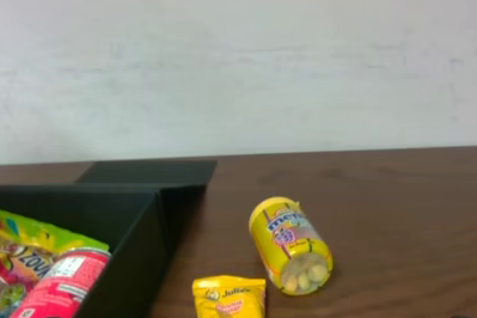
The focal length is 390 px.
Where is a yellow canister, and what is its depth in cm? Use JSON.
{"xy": [294, 252], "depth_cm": 31.0}
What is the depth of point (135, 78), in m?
0.57
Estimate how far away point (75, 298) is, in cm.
26.2
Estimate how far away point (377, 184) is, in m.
0.51
